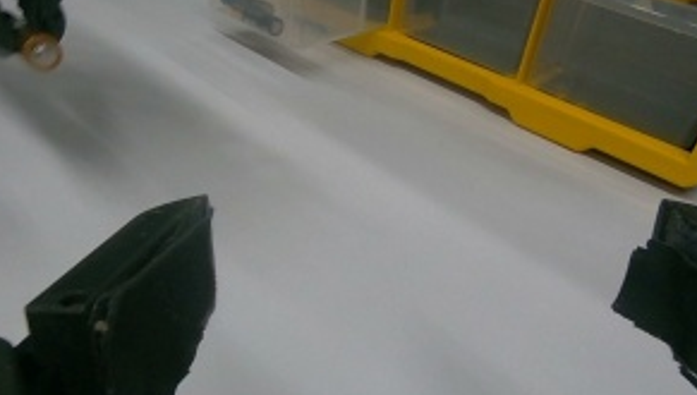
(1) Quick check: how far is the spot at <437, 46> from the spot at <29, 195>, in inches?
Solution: 11.4
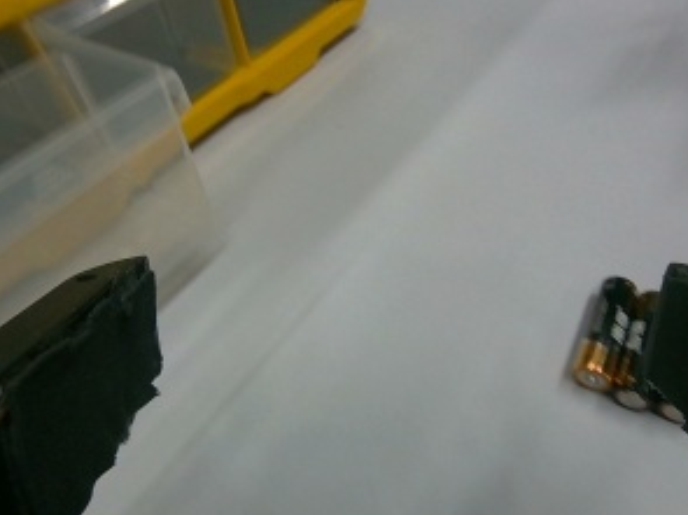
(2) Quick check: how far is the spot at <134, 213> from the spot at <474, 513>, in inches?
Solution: 6.4
